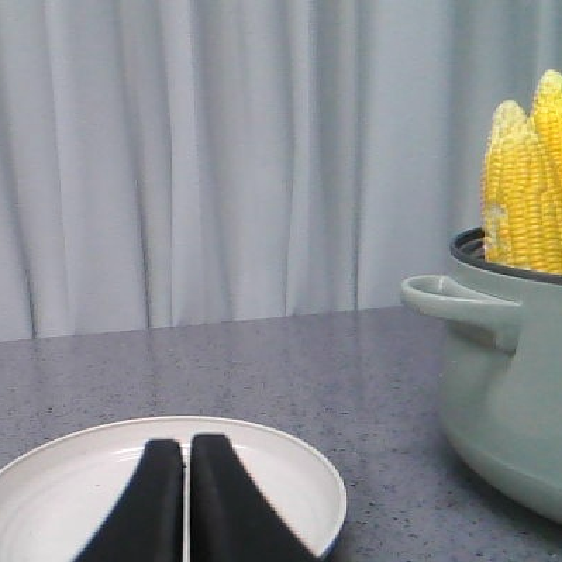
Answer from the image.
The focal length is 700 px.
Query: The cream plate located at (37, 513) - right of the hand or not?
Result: no
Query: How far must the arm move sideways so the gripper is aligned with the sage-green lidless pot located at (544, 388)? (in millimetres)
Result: right 169 millimetres
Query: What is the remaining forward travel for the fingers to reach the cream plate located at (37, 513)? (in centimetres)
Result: 21.6 centimetres
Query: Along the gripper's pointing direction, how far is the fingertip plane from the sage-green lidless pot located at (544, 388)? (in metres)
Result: 0.183 metres
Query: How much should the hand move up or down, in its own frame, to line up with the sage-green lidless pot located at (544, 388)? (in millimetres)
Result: down 81 millimetres
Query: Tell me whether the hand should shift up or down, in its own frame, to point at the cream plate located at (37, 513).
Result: down
